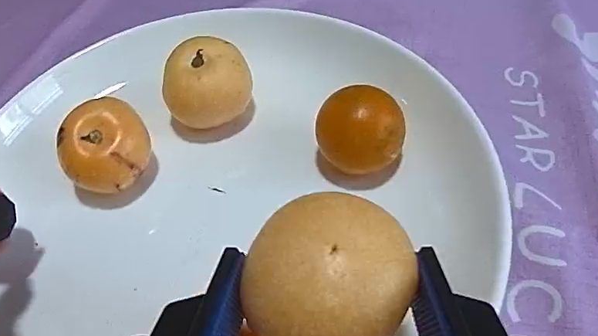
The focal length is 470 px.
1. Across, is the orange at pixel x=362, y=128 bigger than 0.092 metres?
nope
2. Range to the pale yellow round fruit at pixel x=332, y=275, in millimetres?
103 millimetres
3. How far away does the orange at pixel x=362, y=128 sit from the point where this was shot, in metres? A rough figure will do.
0.19 metres
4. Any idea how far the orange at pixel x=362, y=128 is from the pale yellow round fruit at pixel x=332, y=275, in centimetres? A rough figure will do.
10 centimetres
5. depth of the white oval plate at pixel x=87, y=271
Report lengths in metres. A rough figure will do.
0.18 metres
